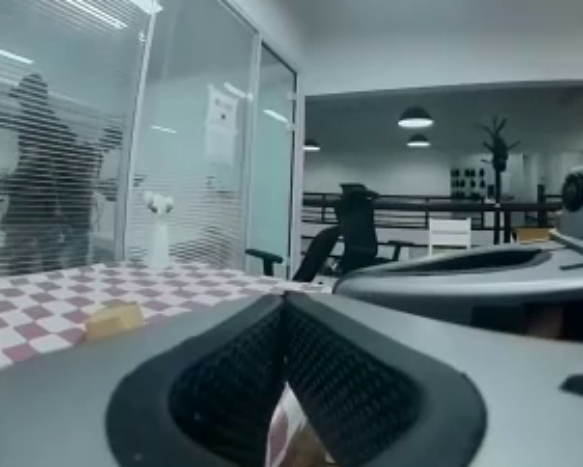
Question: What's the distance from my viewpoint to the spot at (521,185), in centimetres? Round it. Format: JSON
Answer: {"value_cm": 500}

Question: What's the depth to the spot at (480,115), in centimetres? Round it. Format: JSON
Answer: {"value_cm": 471}

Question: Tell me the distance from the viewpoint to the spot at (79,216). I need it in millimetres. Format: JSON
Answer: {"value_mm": 1112}

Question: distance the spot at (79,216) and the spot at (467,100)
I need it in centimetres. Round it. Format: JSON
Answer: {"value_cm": 567}

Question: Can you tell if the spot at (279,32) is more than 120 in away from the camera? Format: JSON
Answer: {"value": false}

